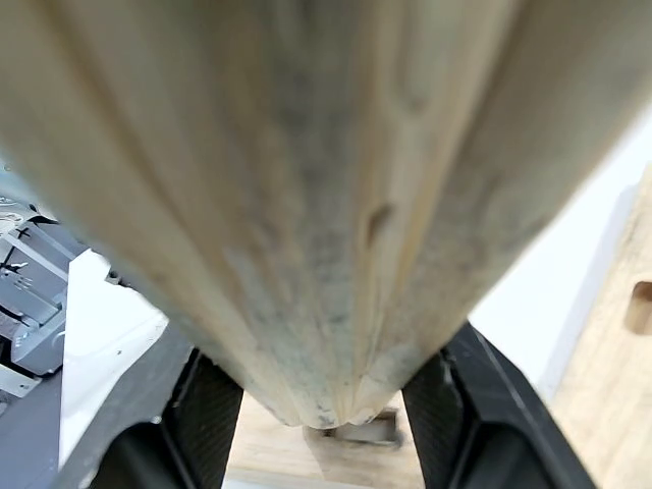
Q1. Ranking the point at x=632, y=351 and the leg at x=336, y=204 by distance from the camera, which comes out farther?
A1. point at x=632, y=351

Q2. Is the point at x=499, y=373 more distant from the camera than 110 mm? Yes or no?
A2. No.

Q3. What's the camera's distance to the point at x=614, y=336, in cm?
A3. 13

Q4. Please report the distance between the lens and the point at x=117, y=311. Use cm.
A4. 39

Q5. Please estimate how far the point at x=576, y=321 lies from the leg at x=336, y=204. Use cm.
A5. 16

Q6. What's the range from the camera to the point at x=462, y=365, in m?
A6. 0.06

